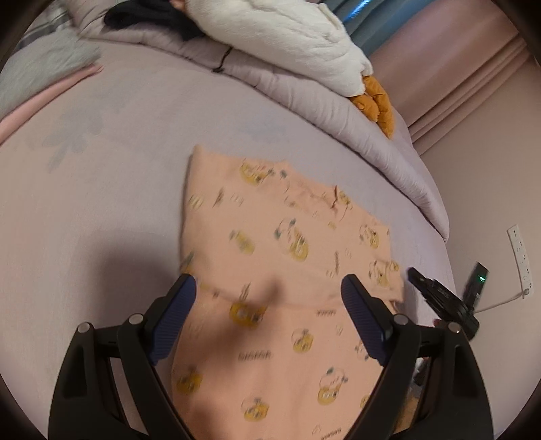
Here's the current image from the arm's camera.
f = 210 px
(1) Depth check: which is nearer the camera, the point at column 374, row 113 or the lilac bed sheet @ column 112, row 189?
Solution: lilac bed sheet @ column 112, row 189
(2) Depth check: which is nearer the camera, the point at column 207, row 268 or the point at column 404, row 290?
Solution: point at column 207, row 268
(3) Depth check: which is nearer the camera, the point at column 413, row 81 or the point at column 191, row 202?
Solution: point at column 191, row 202
(4) Depth check: which is nearer the camera, the point at column 289, row 289 or the point at column 255, row 127?
Solution: point at column 289, row 289
